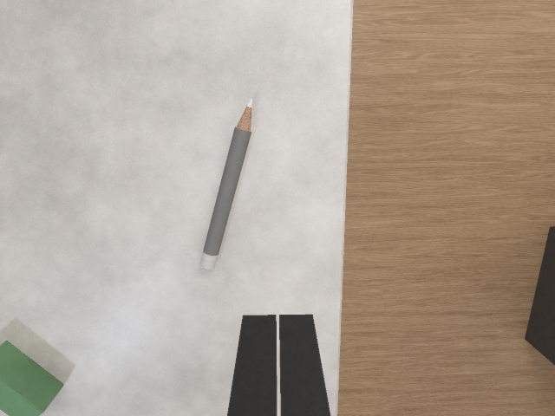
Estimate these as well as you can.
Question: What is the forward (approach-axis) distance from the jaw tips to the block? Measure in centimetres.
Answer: 10.3 centimetres forward.

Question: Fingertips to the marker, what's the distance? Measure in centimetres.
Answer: My estimate: 12.6 centimetres.

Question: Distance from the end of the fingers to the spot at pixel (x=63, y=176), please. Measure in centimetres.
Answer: I'd put it at 19.9 centimetres.

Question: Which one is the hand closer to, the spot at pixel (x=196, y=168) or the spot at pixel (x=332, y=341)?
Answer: The spot at pixel (x=196, y=168) is the closer one.

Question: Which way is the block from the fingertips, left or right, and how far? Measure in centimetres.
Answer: Looks like 19.6 centimetres left.

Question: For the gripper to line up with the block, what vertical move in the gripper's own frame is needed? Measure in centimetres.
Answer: Offset is 13.2 centimetres down.

